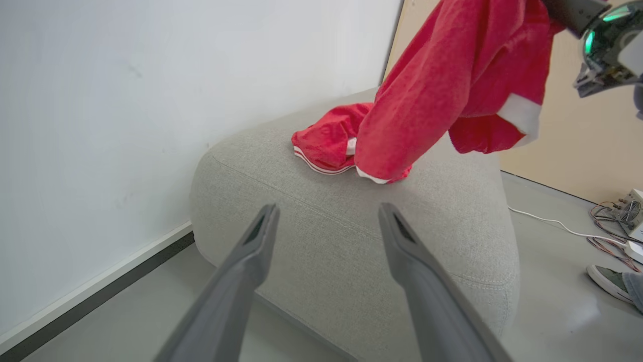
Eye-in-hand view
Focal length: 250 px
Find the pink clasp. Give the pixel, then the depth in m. Pink clasp not visible
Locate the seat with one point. column 351, row 237
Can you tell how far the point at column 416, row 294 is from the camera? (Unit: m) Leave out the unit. 0.070
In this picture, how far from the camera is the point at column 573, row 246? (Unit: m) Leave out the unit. 0.916
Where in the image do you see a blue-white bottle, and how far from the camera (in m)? Not in the image
